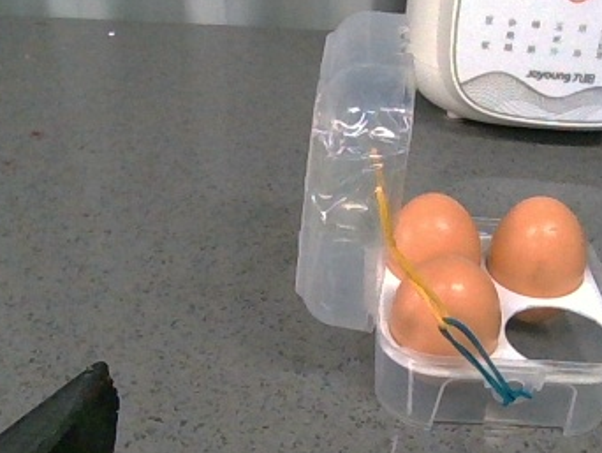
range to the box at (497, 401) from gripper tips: 179 mm
